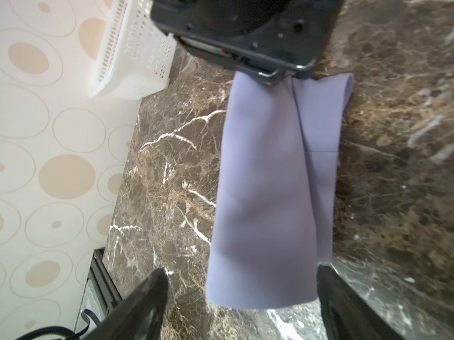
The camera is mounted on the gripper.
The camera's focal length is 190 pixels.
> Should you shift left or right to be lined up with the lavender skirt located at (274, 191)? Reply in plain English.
The answer is right.
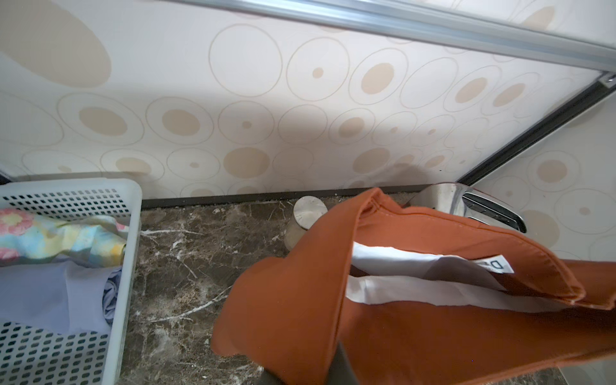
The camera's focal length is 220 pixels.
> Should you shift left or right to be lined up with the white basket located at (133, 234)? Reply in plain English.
The answer is left.
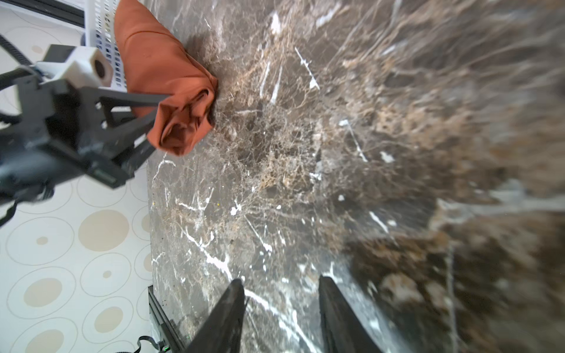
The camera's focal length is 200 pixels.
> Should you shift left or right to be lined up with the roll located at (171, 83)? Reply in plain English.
The answer is left.
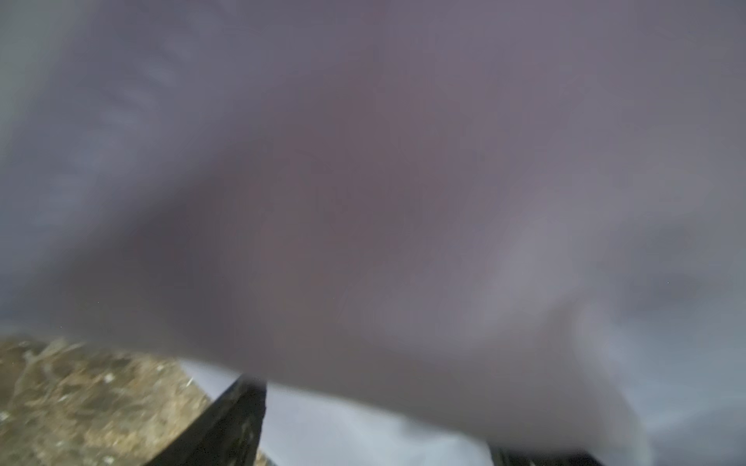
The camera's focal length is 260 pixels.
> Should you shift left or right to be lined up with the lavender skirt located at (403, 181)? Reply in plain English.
The answer is right.
